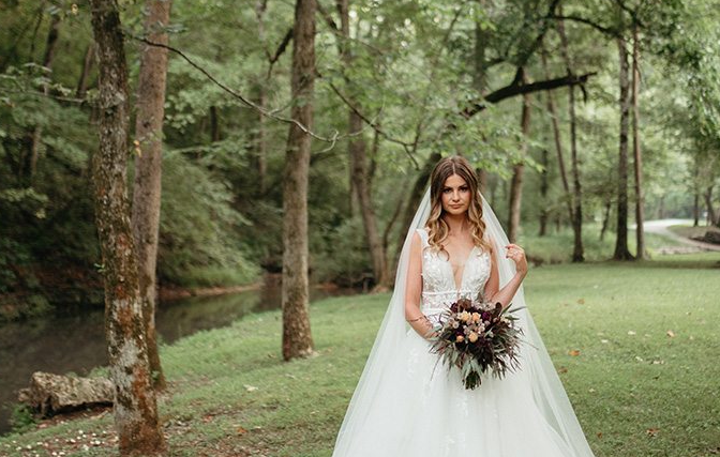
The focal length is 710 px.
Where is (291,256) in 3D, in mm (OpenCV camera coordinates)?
(-1088, 460, 11778)

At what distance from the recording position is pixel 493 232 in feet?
18.0

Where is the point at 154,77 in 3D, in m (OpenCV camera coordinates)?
(-2.84, -2.12, 10.36)

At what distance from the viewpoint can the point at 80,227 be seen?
1045 inches

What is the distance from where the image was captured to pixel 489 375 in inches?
190

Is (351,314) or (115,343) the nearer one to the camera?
(115,343)

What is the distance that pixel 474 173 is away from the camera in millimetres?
5340

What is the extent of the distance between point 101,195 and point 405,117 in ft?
33.4

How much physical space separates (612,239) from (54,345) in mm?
29356

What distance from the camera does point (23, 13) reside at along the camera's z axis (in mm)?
24844

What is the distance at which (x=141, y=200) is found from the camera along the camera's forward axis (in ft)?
33.5

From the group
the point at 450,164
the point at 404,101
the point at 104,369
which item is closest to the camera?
the point at 450,164

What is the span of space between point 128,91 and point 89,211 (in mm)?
21502

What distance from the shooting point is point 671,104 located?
83.1 feet

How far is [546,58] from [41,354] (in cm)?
1787

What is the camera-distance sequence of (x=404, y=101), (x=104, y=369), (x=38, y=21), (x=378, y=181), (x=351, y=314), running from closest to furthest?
(x=404, y=101), (x=104, y=369), (x=351, y=314), (x=38, y=21), (x=378, y=181)

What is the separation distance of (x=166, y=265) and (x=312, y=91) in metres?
18.6

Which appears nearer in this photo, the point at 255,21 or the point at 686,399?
the point at 686,399

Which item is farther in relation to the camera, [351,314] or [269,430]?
[351,314]

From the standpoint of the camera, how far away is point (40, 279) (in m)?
24.6

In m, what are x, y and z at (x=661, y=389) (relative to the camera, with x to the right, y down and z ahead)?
(3.62, 1.93, 8.14)

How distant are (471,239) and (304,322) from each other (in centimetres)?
735

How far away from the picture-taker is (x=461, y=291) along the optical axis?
5179 millimetres
